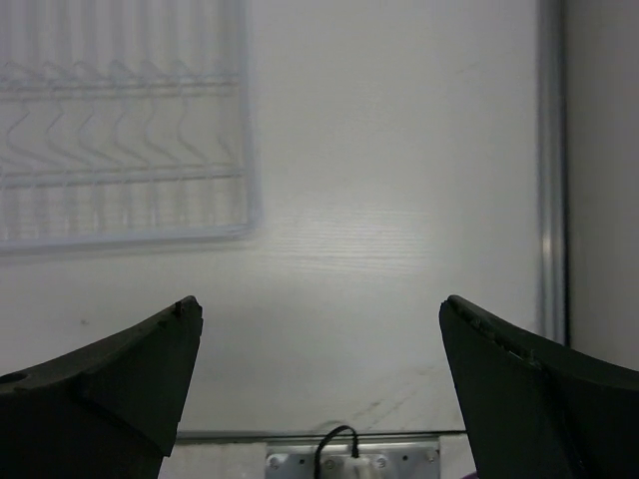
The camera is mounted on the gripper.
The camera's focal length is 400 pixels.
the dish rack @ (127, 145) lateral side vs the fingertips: left
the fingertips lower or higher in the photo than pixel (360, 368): higher
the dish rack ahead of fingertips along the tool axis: 30.1cm
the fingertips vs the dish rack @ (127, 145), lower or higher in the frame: lower
